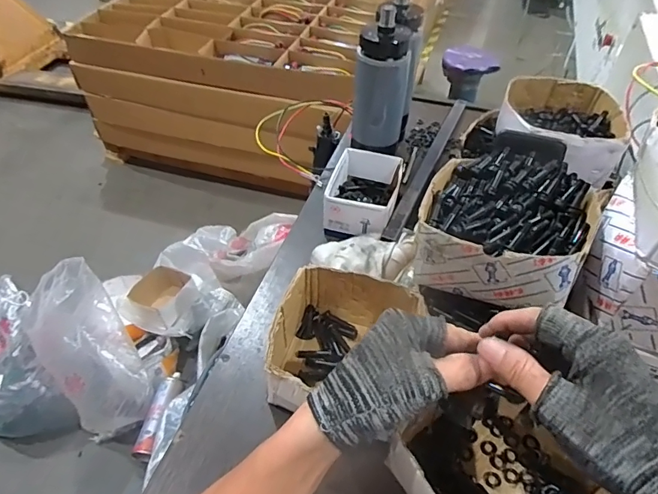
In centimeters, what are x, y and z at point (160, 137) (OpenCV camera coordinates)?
(-61.9, -40.1, 166.3)

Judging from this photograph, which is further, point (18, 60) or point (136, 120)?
point (18, 60)

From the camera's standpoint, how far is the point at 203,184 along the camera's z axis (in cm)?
176.6

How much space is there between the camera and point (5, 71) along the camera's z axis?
2.041 metres

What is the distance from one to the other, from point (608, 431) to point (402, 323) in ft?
0.452

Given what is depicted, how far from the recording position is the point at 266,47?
4.514 feet

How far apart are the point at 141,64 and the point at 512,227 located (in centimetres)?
142.4

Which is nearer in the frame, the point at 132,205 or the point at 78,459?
the point at 78,459

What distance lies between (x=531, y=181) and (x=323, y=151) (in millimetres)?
444

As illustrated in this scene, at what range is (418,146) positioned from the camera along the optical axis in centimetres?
77.5

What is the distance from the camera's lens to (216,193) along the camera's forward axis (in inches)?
70.34

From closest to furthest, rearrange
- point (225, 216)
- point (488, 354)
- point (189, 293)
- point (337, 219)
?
1. point (488, 354)
2. point (337, 219)
3. point (189, 293)
4. point (225, 216)

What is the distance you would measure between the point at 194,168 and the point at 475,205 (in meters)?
1.463

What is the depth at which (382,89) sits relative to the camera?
62.9cm

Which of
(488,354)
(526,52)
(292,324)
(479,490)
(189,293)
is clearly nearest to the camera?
(488,354)

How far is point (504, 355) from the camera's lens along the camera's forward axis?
301 millimetres

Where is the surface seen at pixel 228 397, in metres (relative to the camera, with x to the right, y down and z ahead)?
(-0.103, 0.153, 0.461)

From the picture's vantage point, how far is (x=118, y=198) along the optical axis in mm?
1681

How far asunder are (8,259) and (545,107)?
1423 millimetres

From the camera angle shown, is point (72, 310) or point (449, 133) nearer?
point (449, 133)

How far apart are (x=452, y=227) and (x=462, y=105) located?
53.1 cm

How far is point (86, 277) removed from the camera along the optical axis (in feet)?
3.319

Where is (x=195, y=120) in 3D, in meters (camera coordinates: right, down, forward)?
(-0.471, -0.447, 1.601)
